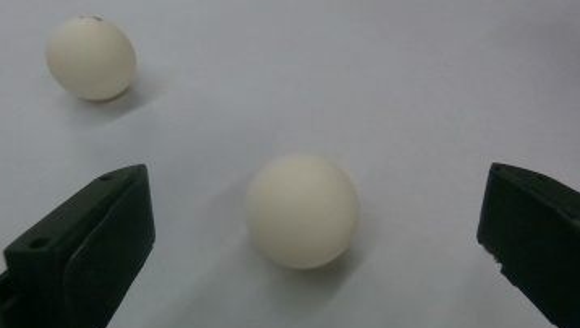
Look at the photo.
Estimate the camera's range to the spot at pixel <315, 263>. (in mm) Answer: About 115mm
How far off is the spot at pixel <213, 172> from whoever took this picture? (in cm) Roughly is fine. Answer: About 16cm
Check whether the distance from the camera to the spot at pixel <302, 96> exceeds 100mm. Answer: Yes
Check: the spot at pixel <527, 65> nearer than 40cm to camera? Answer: Yes
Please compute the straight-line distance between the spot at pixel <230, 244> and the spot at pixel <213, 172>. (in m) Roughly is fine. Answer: About 0.04m
